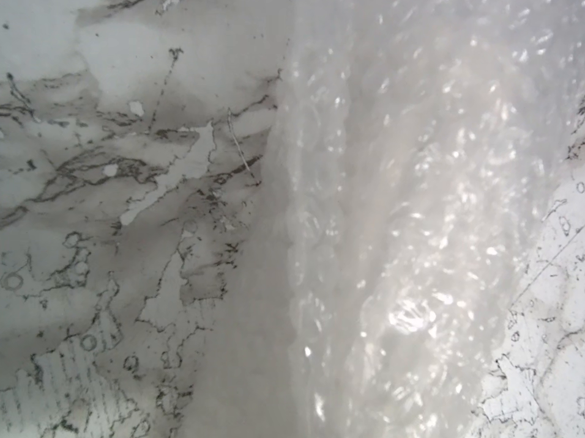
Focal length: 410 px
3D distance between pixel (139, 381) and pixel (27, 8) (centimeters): 12.5
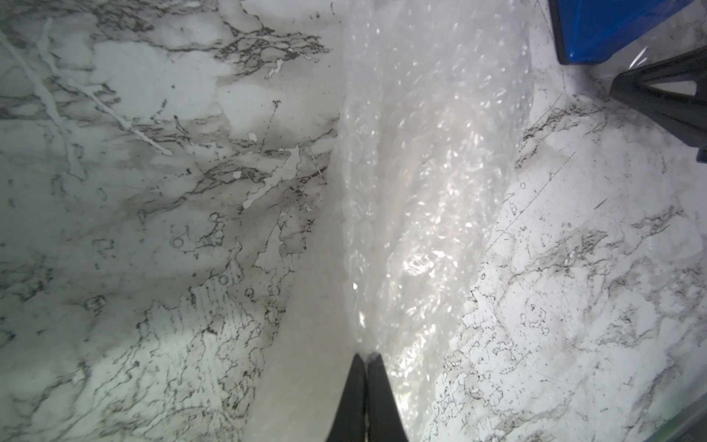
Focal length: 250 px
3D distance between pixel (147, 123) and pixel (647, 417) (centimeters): 50.0
